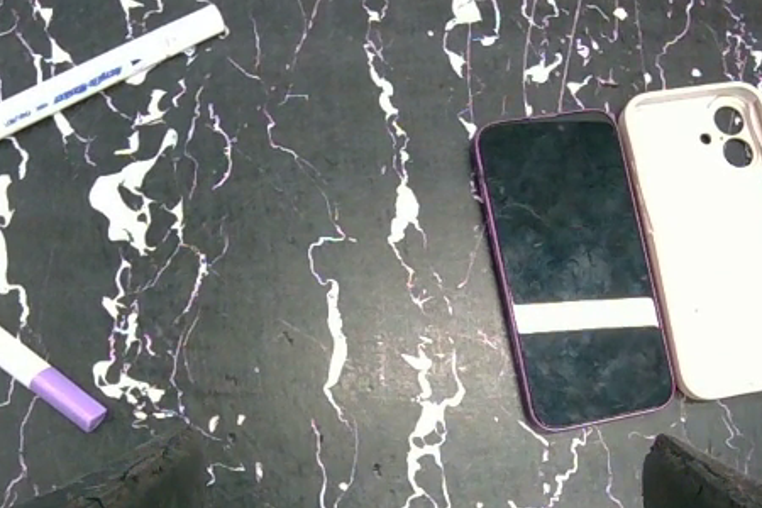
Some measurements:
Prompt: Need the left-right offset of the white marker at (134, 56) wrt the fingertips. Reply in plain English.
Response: The lateral shift required before the jaws line up with the white marker at (134, 56) is 132 mm left.

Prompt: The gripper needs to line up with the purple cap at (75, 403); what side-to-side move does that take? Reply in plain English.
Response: Compared with the fingertips, the purple cap at (75, 403) sits off to the side by 146 mm left.

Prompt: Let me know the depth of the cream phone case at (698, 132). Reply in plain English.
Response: The distance between the lens and the cream phone case at (698, 132) is 363 mm.

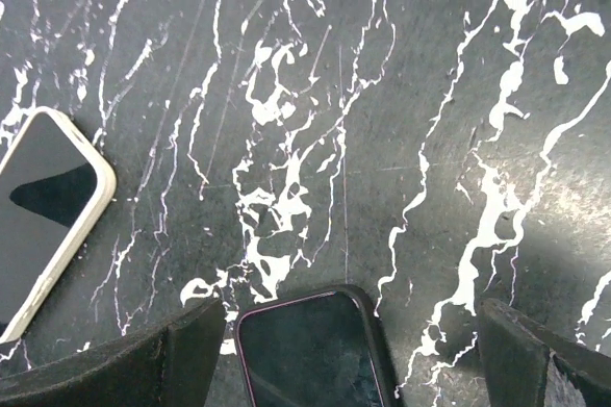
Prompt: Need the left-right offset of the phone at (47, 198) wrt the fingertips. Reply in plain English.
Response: The lateral shift required before the jaws line up with the phone at (47, 198) is 190 mm left.

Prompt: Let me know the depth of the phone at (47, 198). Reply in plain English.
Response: The distance between the lens and the phone at (47, 198) is 275 mm.

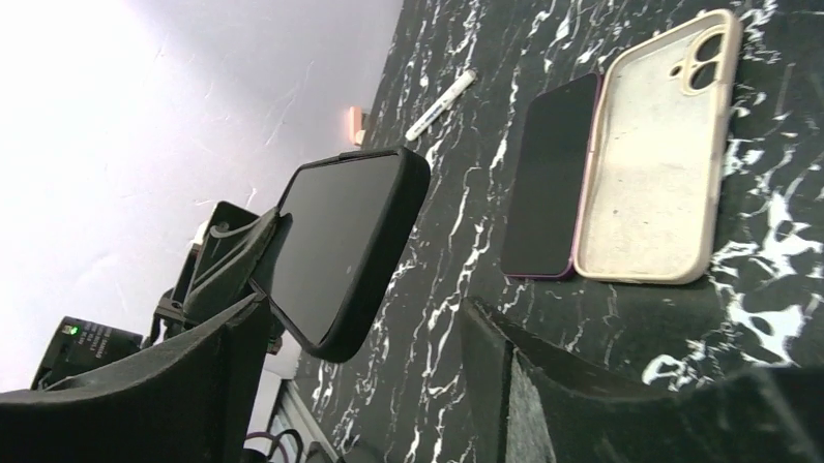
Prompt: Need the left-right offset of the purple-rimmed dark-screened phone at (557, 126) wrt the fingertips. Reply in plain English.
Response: The lateral shift required before the jaws line up with the purple-rimmed dark-screened phone at (557, 126) is 135 mm right.

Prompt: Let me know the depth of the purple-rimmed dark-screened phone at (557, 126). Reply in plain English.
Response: The distance between the lens and the purple-rimmed dark-screened phone at (557, 126) is 324 mm.

